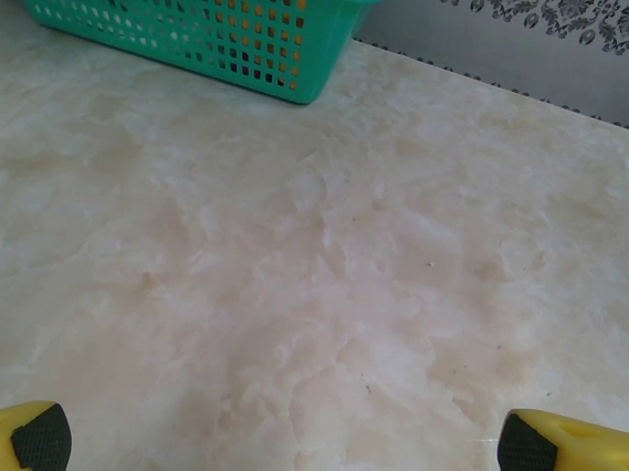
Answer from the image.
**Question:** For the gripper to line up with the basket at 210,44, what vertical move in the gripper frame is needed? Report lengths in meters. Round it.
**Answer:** up by 0.08

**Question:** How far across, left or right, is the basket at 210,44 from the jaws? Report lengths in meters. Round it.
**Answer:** left by 0.06

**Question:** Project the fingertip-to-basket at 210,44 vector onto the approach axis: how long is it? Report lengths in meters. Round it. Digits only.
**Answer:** 0.33

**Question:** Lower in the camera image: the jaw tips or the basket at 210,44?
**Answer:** the jaw tips

